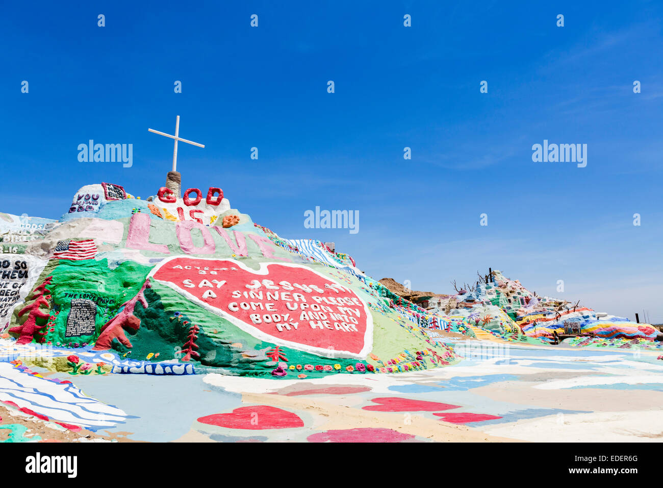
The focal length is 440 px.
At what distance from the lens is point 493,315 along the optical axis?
100 feet

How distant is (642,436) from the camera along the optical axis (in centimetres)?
518

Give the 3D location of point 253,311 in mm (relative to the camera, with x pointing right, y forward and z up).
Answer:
(-2191, 12445, -1891)

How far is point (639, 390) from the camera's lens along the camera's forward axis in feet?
29.2

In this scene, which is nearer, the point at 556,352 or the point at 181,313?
the point at 181,313

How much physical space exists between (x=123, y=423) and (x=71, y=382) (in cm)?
366

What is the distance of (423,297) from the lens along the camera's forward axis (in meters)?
44.1

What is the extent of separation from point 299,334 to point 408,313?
12.7m

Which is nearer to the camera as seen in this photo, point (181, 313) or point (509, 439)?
point (509, 439)

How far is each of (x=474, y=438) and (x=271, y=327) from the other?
770 cm

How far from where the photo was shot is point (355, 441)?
487 cm

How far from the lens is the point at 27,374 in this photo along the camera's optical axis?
873 centimetres

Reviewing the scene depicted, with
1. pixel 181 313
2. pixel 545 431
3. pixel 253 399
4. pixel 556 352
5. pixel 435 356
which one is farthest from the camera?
pixel 556 352

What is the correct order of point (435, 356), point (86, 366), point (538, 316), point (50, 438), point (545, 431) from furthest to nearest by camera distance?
point (538, 316), point (435, 356), point (86, 366), point (545, 431), point (50, 438)

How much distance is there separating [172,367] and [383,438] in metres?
6.65

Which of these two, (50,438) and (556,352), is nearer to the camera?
(50,438)

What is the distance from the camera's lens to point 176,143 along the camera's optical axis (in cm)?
2356

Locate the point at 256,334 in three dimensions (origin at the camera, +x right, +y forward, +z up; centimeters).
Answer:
(-197, 1162, -237)

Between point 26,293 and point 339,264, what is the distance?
1763 cm

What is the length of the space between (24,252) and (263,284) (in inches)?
356

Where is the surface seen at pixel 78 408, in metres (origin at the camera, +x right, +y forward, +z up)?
(-3.54, 6.21, -2.29)

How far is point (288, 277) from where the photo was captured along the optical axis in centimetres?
1484

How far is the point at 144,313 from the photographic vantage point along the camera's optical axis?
39.9ft
